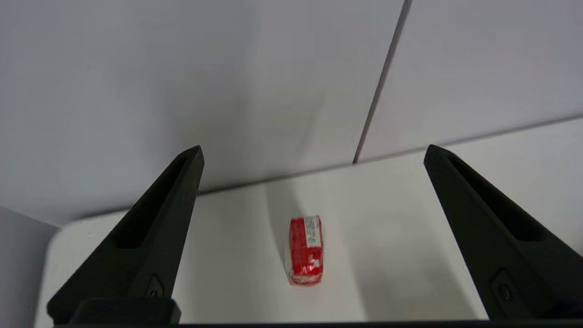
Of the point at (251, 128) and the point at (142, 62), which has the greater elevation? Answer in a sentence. The one that's higher is the point at (142, 62).
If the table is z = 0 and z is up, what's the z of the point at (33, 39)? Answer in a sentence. Relative to the table, the height of the point at (33, 39) is 22.5 cm.
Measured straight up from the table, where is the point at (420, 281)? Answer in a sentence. The point at (420, 281) is 0.0 cm above the table.
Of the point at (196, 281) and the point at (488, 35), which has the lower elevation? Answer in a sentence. The one that's lower is the point at (196, 281).
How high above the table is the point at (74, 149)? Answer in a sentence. Relative to the table, the height of the point at (74, 149) is 12.0 cm.
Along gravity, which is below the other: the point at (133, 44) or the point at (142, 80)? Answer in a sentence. Of the point at (133, 44) and the point at (142, 80), the point at (142, 80) is lower.
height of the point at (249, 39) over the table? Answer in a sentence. Relative to the table, the height of the point at (249, 39) is 20.3 cm.
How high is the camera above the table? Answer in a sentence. The camera is 33.8 cm above the table.
